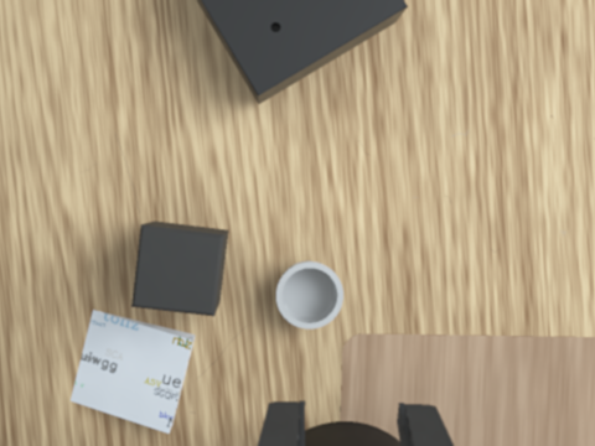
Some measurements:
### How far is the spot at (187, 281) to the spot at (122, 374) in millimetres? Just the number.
71

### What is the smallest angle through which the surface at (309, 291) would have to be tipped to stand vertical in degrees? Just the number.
90

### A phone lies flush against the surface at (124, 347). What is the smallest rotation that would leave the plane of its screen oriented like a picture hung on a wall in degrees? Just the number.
78

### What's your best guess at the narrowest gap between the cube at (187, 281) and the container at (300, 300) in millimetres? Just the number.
27

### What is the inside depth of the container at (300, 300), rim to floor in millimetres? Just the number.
11

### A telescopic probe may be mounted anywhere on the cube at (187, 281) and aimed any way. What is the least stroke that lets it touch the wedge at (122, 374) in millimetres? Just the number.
14

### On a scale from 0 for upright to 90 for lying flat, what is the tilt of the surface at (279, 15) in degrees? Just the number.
89

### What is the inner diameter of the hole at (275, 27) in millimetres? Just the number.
5

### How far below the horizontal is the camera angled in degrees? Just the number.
86

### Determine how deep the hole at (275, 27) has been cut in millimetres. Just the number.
6

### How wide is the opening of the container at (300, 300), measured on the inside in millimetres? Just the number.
27

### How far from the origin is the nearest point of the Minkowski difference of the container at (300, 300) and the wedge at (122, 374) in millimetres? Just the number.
45

